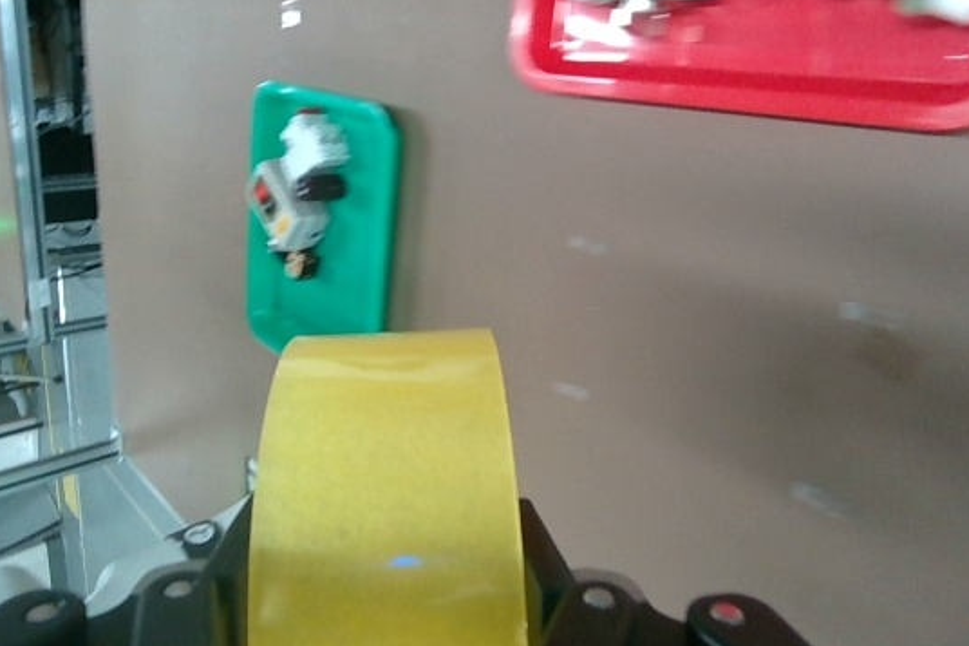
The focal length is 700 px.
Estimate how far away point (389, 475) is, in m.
0.13
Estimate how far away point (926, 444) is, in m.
0.41
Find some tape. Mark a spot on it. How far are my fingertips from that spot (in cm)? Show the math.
Where the fingertips would meet: at (399, 530), depth ≈ 16.4 cm
Tape: at (387, 576), depth ≈ 12.2 cm
Forward = object depth - fingertip depth = 12.2 - 16.4 = -4.2 cm
Right of the fingertips ≈ 0.1 cm
Down from the fingertips ≈ -0.7 cm
Total distance = sqrt(forward^2 + right^2 + down^2) = sqrt((-4.2)^2 + 0.1^2 + (-0.7)^2) = 4.3 cm
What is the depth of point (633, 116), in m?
0.52
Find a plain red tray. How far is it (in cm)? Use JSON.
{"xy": [796, 47], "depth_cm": 42.9}
